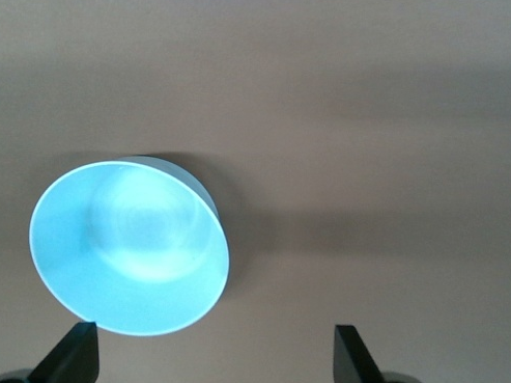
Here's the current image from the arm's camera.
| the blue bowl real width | 12 centimetres. |
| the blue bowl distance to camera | 29 centimetres. |
